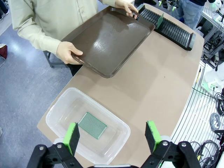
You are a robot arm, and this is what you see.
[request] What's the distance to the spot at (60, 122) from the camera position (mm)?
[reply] 566
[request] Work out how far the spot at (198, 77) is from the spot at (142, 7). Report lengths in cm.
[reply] 68.8
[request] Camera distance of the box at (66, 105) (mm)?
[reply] 570
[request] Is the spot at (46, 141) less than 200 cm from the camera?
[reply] Yes.
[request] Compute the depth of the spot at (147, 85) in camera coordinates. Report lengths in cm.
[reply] 64.5
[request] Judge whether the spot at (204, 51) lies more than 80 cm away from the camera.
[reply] Yes.
